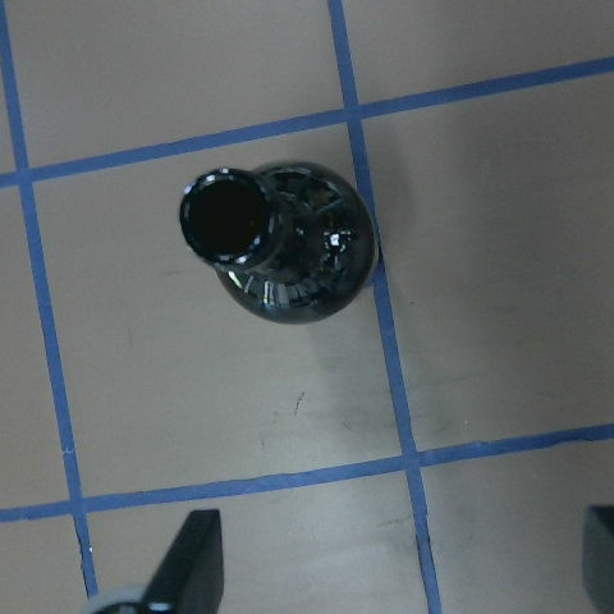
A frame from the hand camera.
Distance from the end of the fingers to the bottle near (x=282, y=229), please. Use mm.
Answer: 87
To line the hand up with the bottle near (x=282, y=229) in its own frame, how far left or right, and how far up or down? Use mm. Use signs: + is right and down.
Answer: [-32, -79]
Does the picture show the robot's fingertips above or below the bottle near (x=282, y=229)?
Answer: below
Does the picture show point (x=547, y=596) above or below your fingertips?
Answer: below
